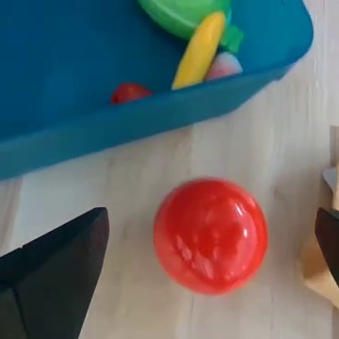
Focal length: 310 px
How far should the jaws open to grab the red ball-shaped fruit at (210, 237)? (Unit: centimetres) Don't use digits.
five centimetres

